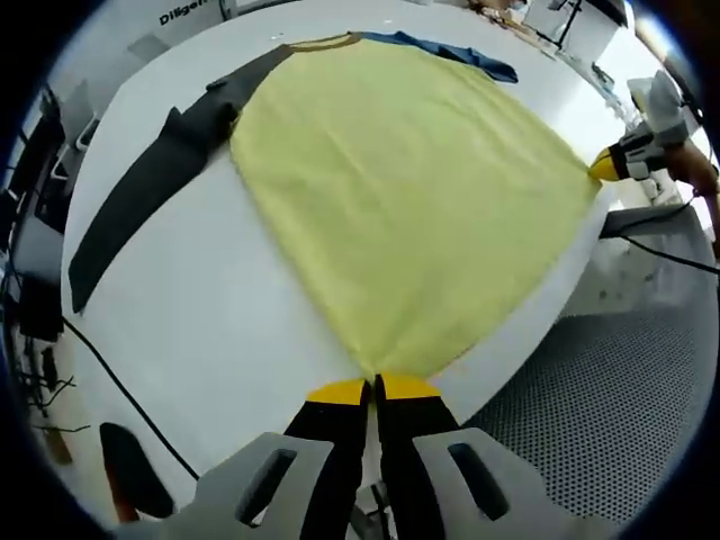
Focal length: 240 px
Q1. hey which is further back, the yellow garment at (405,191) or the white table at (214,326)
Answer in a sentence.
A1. Of the yellow garment at (405,191) and the white table at (214,326), the more distant from the viewpoint is the yellow garment.

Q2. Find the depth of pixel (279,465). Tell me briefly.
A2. Pixel (279,465) has a depth from the camera of 46 mm.

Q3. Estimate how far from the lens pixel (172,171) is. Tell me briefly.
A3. The depth of pixel (172,171) is 152 mm.

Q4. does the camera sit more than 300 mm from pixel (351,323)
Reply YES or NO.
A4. NO.

